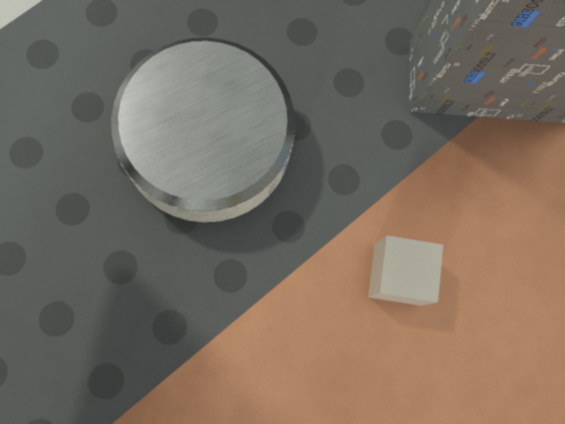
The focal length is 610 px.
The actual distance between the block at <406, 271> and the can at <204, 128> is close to 11.3 centimeters.
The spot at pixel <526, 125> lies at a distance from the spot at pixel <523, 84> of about 4.9 centimeters.
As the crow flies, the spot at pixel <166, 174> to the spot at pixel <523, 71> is 16.5 centimeters.
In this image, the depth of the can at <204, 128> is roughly 27.7 centimeters.
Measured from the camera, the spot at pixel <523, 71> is 26.9 centimeters away.
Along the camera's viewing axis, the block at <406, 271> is 27.8 centimeters out.
